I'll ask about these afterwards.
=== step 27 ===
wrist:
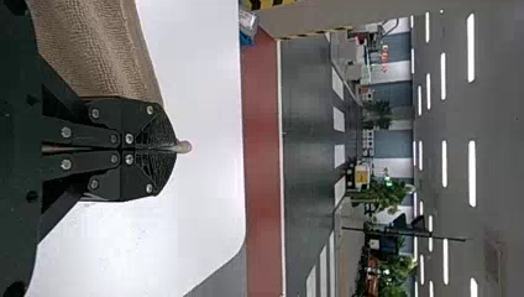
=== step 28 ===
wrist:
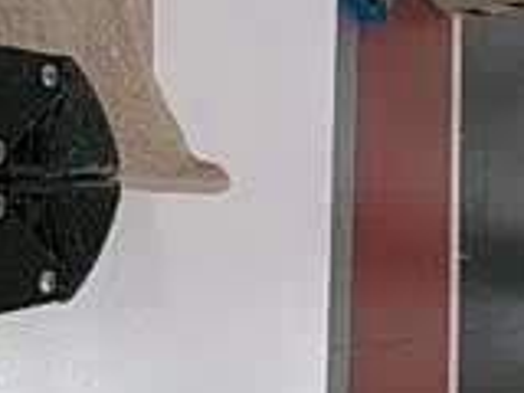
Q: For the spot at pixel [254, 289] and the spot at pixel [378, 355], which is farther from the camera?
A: the spot at pixel [378, 355]
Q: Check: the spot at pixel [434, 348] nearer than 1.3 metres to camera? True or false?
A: false
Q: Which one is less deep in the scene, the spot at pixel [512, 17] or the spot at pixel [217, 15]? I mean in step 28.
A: the spot at pixel [217, 15]
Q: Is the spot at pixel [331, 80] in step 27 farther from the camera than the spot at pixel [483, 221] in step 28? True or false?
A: true
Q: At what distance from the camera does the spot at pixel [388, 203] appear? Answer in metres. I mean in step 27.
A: around 8.00 metres
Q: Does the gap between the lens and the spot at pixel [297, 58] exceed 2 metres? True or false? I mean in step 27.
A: true
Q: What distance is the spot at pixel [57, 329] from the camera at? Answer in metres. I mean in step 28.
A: around 0.27 metres
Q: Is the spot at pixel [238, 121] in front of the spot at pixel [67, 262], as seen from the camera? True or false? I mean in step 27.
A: false
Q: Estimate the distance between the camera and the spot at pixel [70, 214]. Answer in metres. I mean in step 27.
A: around 0.21 metres
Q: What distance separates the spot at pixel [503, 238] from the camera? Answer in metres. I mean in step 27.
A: around 3.95 metres
